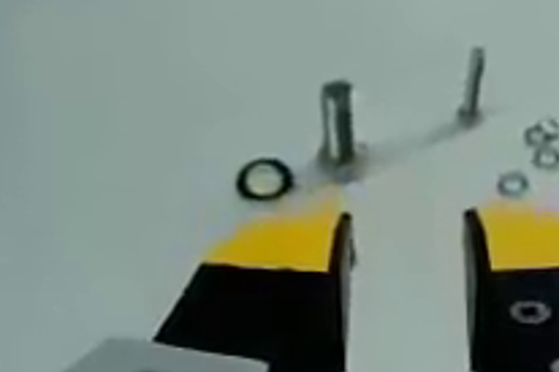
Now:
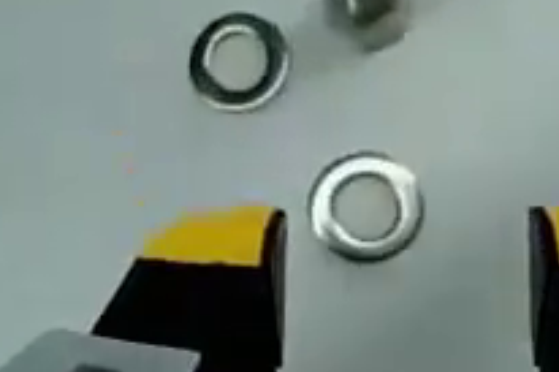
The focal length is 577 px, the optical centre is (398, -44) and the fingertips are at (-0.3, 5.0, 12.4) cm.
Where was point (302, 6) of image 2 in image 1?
[305, 158]
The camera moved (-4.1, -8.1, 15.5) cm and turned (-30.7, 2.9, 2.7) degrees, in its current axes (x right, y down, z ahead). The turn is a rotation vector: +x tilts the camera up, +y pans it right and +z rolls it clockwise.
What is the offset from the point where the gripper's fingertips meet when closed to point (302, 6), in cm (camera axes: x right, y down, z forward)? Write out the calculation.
Same point in image 1: (305, 158)
Lens distortion: too large to triangulate
Estimated depth ≈ 20.8 cm
Right of the camera = (x − centre x) × depth ÷ focal length = (302 − 398) × 20.8 ÷ 577 = -3.5 cm
Down from the camera = (y − centre y) × depth ÷ focal length = (6 − (-44)) × 20.8 ÷ 577 = 1.8 cm
Offset = (right, down, depth) − fingertips = (-3.5, 1.8, 20.8) − (-0.3, 5.0, 12.4) = (-3.2, -3.2, 8.4) cm
Between the fingers? no
